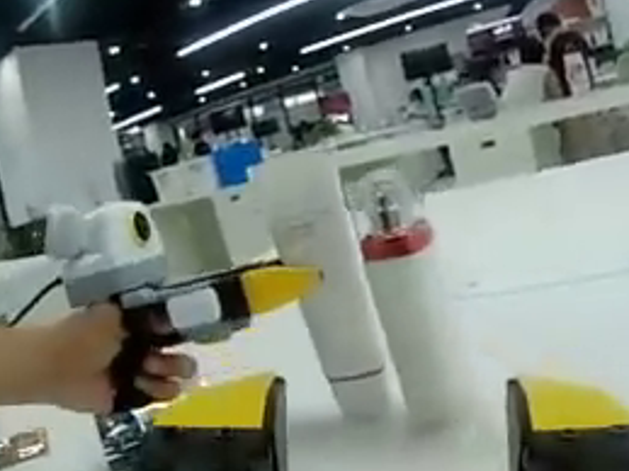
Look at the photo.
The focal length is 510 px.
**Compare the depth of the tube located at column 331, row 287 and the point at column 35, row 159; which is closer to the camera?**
tube located at column 331, row 287

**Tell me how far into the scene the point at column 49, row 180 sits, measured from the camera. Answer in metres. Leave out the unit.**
4.193

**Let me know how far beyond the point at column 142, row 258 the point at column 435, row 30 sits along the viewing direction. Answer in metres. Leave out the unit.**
4.267

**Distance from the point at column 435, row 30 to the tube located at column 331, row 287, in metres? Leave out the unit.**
4.895

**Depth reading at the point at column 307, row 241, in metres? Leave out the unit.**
0.314

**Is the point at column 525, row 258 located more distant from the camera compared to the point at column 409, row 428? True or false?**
true

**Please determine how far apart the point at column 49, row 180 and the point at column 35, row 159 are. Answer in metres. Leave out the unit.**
0.237

